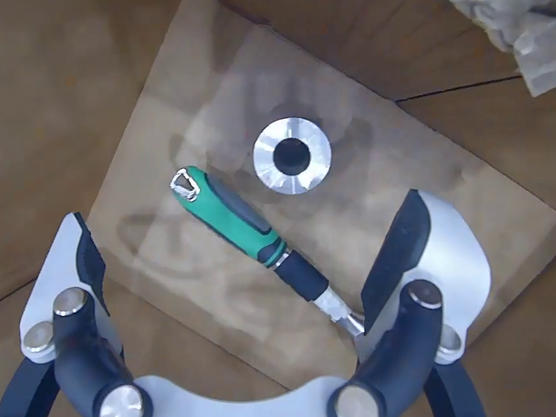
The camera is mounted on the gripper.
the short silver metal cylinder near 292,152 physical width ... 4 cm
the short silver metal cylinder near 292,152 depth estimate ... 17 cm
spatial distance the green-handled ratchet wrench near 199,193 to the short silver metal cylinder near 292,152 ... 7 cm
